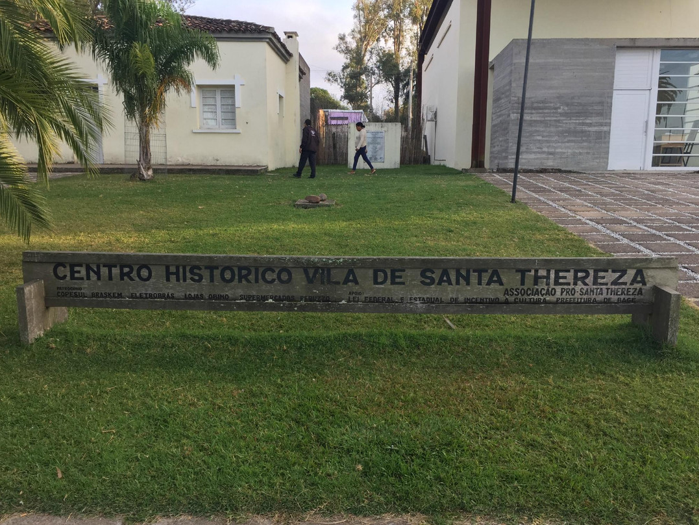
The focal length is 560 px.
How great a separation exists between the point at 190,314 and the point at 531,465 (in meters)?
3.19

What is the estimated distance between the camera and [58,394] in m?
3.32

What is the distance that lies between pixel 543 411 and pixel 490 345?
3.06 feet

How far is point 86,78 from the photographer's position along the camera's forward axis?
5040 millimetres

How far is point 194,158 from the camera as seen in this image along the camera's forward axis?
59.7 ft

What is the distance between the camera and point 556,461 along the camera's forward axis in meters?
2.68

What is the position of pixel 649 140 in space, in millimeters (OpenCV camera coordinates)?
(8426, -3419, 15636)

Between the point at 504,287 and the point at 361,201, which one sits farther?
the point at 361,201

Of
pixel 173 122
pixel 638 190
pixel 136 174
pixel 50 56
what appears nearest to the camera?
pixel 50 56

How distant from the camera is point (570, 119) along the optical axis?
15090mm

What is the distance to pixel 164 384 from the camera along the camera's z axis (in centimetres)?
348

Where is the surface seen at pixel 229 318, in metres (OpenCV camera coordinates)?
(-1.02, 0.47, 4.75)

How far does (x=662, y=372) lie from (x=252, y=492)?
2709 millimetres

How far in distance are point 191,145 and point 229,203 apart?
9236 mm

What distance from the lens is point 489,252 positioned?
20.7 ft

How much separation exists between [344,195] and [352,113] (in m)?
22.2

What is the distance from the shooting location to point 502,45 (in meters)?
17.0

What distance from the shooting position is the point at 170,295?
153 inches

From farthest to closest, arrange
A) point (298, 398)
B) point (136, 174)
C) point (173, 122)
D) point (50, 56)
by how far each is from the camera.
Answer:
point (173, 122) → point (136, 174) → point (50, 56) → point (298, 398)

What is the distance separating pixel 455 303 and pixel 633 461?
148cm

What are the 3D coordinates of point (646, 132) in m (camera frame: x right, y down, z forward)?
(8.30, -3.61, 15.53)

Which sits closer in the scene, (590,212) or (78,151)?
(78,151)

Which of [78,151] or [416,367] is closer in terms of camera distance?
[416,367]
